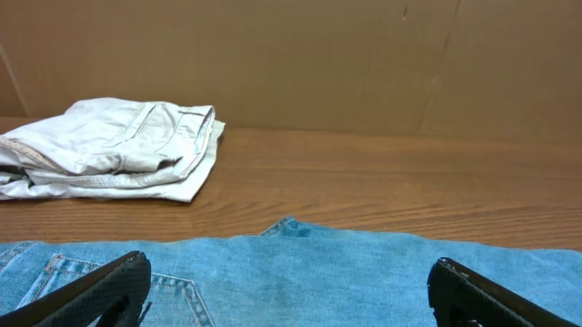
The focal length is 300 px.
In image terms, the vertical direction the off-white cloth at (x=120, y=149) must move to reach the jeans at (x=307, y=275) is down.
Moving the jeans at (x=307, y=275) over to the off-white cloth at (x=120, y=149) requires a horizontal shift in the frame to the left.
